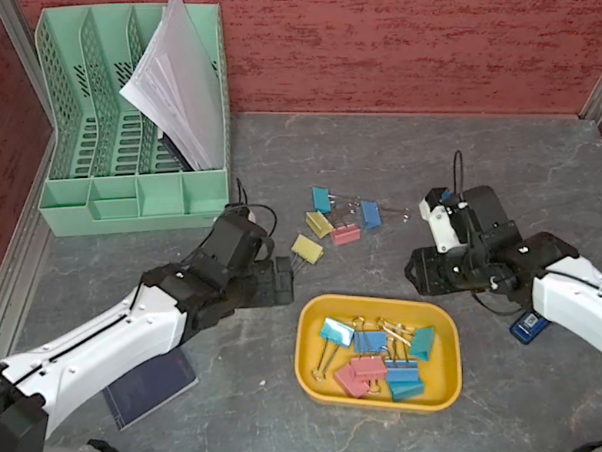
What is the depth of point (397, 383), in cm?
87.0
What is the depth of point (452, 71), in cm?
117.5
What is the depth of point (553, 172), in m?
1.14
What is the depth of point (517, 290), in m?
0.61
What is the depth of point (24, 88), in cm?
114.0
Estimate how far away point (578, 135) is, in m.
1.21
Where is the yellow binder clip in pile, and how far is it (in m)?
(316, 222), 1.040 m
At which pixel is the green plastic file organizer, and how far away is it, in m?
(135, 93), 0.898 m
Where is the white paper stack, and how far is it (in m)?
(178, 85), 0.961 m
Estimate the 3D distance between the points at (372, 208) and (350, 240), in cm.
7.9
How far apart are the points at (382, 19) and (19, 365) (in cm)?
85.4
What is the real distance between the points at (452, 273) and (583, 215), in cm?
48.1
